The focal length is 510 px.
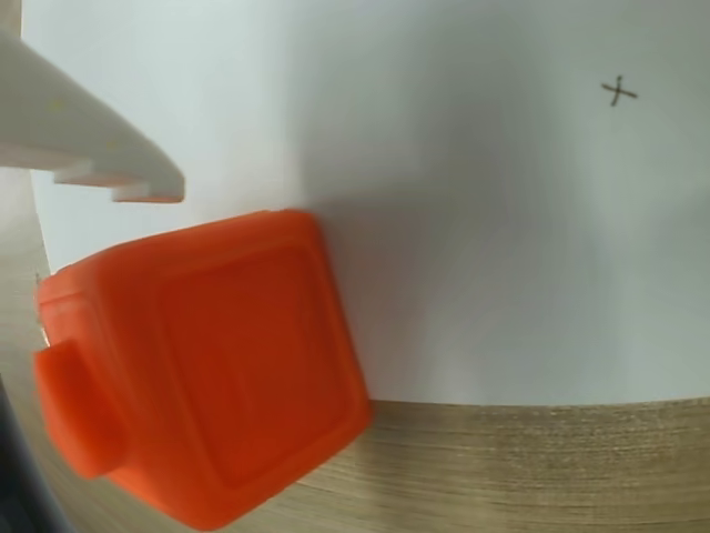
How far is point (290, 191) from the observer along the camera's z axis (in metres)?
0.147

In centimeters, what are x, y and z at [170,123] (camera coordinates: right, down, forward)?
(-6.2, -4.6, 16.8)

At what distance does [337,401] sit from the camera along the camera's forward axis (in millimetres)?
139

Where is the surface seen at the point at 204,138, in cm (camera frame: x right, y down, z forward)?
(-4.6, -3.8, 16.0)

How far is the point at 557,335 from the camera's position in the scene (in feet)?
0.381

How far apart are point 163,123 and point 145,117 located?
0.46 inches

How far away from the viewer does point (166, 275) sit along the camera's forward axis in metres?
0.106

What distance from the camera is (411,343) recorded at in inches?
5.46

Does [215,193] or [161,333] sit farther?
[215,193]

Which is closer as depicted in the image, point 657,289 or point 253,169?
point 657,289

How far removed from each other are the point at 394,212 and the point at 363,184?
11 millimetres

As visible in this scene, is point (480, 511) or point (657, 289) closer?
point (657, 289)

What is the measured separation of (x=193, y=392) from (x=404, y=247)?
0.065 m

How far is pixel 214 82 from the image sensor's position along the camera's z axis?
15.3 centimetres

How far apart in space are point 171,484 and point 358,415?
0.205ft

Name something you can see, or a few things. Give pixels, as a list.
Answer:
- bare desk (533, 465)

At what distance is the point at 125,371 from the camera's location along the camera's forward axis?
0.320 feet

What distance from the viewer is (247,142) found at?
0.151 meters
